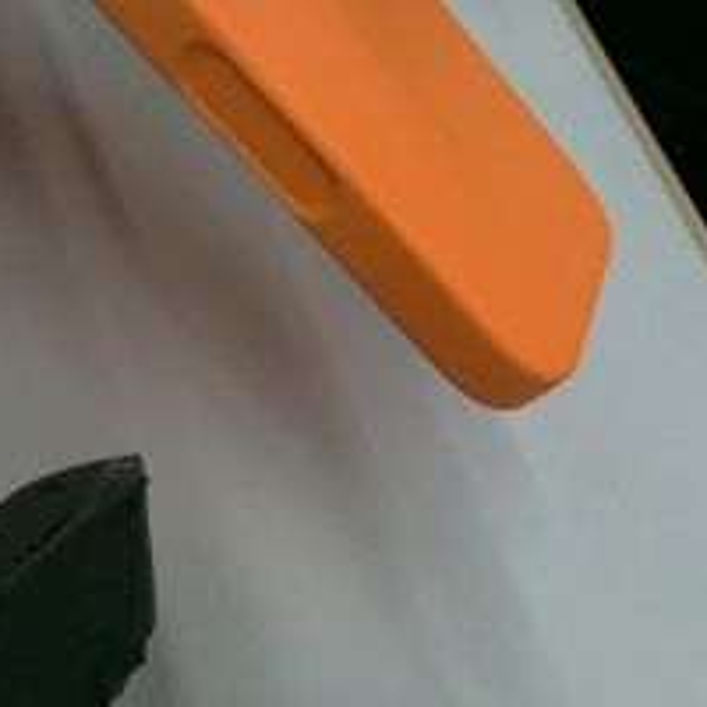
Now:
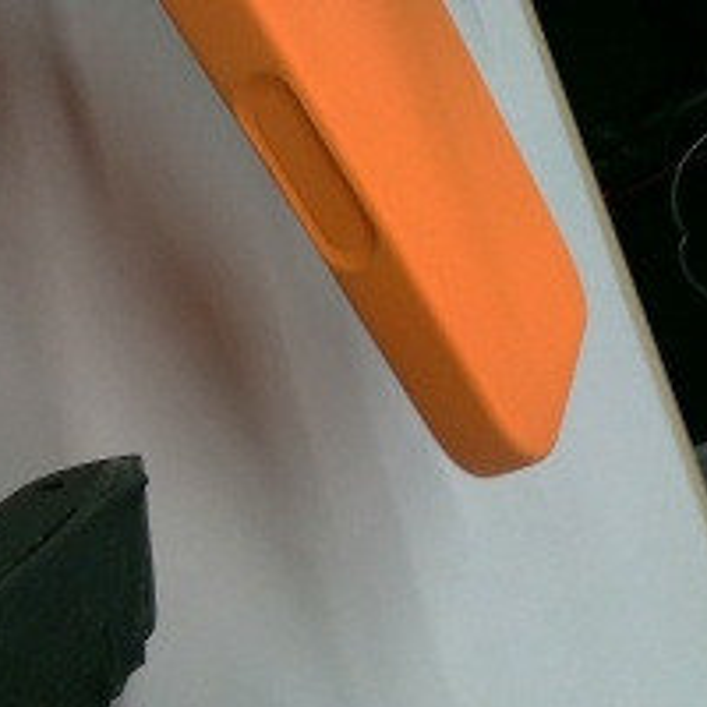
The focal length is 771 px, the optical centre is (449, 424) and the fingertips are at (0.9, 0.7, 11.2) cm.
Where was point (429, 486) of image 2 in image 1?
[497, 453]
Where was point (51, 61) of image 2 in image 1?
[64, 114]
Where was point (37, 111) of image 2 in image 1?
[56, 161]
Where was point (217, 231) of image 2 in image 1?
[241, 240]
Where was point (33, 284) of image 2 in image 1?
[69, 314]
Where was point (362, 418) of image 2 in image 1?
[416, 394]
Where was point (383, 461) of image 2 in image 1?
[444, 433]
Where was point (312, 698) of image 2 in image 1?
[400, 675]
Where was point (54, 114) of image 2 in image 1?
[73, 162]
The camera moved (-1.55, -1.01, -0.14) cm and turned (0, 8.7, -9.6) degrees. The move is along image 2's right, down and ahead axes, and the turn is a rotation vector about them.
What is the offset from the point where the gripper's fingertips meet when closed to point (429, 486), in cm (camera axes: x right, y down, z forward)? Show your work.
Same point in image 1: (497, 453)
Lens distortion: small
Corrected for the turn = (497, 453) rotated by (0, -8.7, 9.6) degrees = (375, 451)
Disparity in x = 375 - 429 = -54 px
Pixels from centre = 375 - 449 = -74 px
Depth = (focal length * move right - pixels from centre * move ahead) / disparity = (771 * (-1.55) - (-74) * (-0.14)) / (-54) = (-1195.05 - 10.36) / (-54) = -1205.41 / (-54) = 22.3 cm
Right of the camera = (x - centre x) * depth / focal length = (429 - 449) * 22.3 / 771 = -0.6 cm
Down from the camera = (y - centre y) * depth / focal length = (486 - 424) * 22.3 / 771 = 1.8 cm
Offset = (right, down, depth) - fingertips = (-0.6, 1.8, 22.3) - (0.9, 0.7, 11.2) = (-1.5, 1.1, 11.1) cm
Between the fingers? no
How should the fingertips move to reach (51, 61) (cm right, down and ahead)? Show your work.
Same point in image 1: (64, 114)
Lens distortion: small
Corrected for the turn = (64, 114) rotated by (0, -8.7, 9.6) degrees = (-30, 11)
Disparity in x = -30 - 51 = -81 px
Pixels from centre = -30 - 449 = -479 px
Depth = (focal length * move right - pixels from centre * move ahead) / disparity = (771 * (-1.55) - (-479) * (-0.14)) / (-81) = (-1195.05 - 67.06) / (-81) = -1262.11 / (-81) = 15.6 cm
Right of the camera = (x - centre x) * depth / focal length = (51 - 449) * 15.6 / 771 = -8.1 cm
Down from the camera = (y - centre y) * depth / focal length = (61 - 424) * 15.6 / 771 = -7.3 cm
Offset = (right, down, depth) - fingertips = (-8.1, -7.3, 15.6) - (0.9, 0.7, 11.2) = (-9.0, -8.0, 4.4) cm
Between the fingers? no
